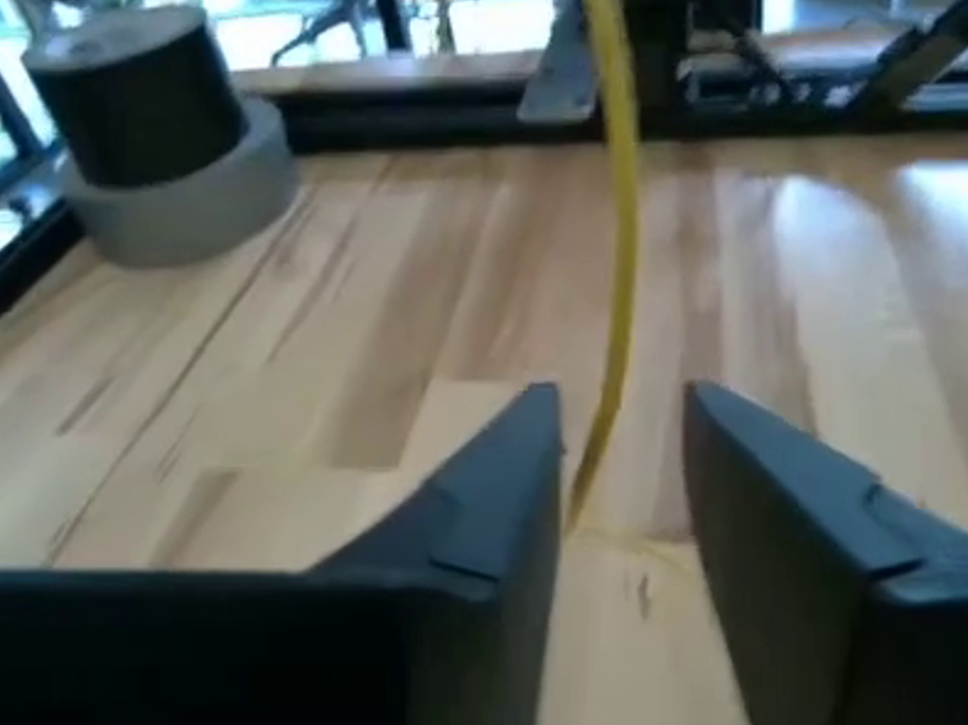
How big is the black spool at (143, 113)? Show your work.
Actual size ≈ 11.5 cm
Edges: (105, 12), (169, 180)
Apparent size = √((169 − 105)² + (180 − 12)²) = 180 px
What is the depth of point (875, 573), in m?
0.058
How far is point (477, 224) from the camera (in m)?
0.496
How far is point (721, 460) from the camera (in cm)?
8.5
